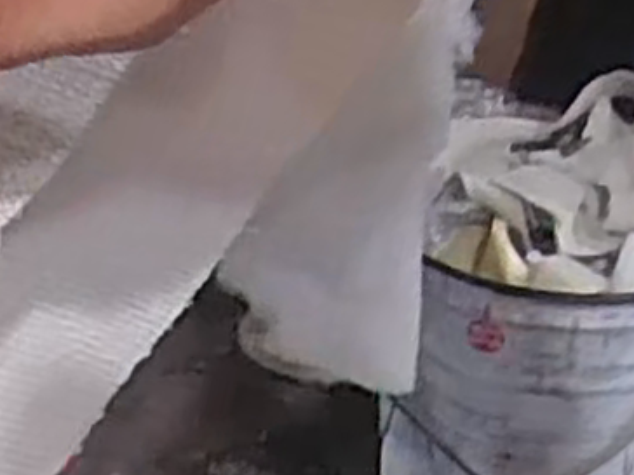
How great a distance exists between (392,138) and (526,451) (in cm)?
48.7

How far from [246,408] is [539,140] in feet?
1.280

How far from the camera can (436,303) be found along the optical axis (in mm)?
953

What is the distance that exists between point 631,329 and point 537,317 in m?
0.066

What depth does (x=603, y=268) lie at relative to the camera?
95.1 centimetres

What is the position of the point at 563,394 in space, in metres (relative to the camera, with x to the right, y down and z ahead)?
(0.179, 0.114, 0.924)

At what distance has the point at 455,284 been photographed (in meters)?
0.924

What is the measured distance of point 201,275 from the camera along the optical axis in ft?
1.025

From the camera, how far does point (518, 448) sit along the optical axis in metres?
0.958

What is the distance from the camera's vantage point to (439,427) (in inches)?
39.38

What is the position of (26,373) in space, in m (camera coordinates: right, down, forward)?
(-0.060, 0.028, 0.262)

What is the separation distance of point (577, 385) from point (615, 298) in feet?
0.242

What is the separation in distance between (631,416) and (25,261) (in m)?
0.735

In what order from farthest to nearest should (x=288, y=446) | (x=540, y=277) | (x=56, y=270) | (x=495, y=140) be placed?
(x=288, y=446) > (x=495, y=140) > (x=540, y=277) > (x=56, y=270)

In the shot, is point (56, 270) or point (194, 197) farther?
point (194, 197)

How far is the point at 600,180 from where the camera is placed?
102.4cm

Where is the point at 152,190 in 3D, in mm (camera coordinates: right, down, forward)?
(-38, -11, 298)

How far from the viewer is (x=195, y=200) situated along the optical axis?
1.022ft

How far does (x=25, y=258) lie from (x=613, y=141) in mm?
844

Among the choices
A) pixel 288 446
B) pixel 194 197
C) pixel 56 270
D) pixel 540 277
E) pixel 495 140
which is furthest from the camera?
pixel 288 446

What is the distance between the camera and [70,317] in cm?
27.4

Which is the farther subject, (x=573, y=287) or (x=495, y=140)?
(x=495, y=140)
